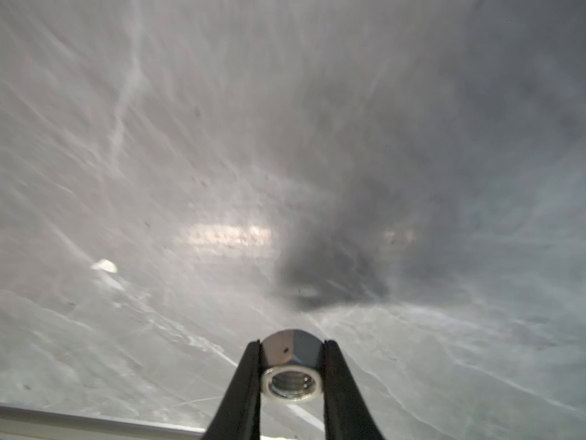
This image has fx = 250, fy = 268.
* **the silver hex nut at pixel [290, 367] z distance from camera:** 3 in.
* **pixel [137, 169] z distance from camera:** 4 in.
* **pixel [74, 246] z distance from camera:** 5 in.
* **pixel [243, 129] z distance from camera:** 3 in.
